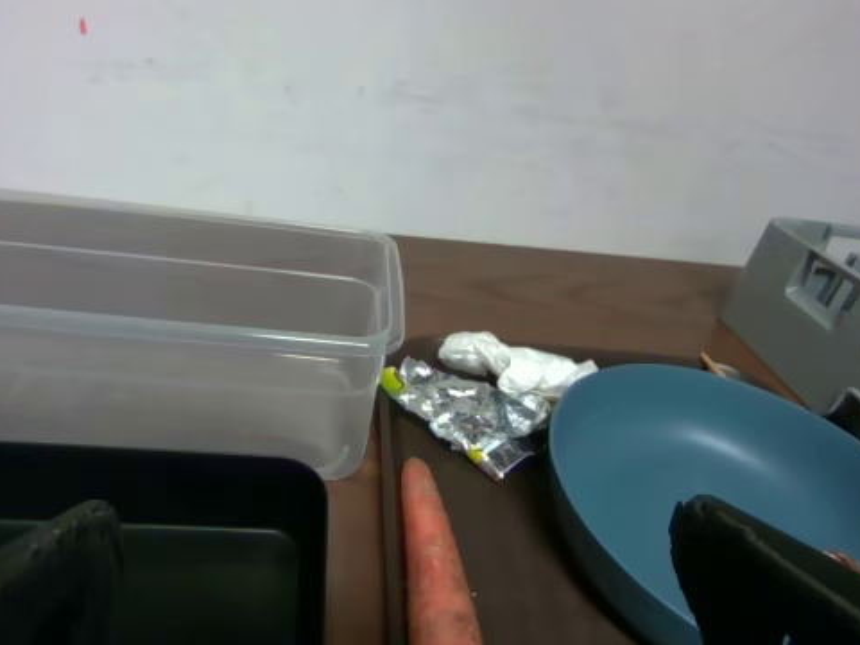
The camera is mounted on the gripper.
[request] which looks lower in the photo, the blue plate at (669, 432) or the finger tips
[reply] the finger tips
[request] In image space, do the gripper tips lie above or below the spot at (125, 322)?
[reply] below
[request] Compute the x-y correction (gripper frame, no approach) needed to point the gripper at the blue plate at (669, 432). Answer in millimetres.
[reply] right: 169 millimetres; down: 150 millimetres
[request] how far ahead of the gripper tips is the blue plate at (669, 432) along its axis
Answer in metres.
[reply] 0.227 metres
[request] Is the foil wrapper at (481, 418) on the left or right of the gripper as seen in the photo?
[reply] right
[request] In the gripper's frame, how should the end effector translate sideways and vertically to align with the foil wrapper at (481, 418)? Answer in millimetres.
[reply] right: 48 millimetres; down: 133 millimetres
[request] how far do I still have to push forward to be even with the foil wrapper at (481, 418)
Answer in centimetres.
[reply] 21.8 centimetres
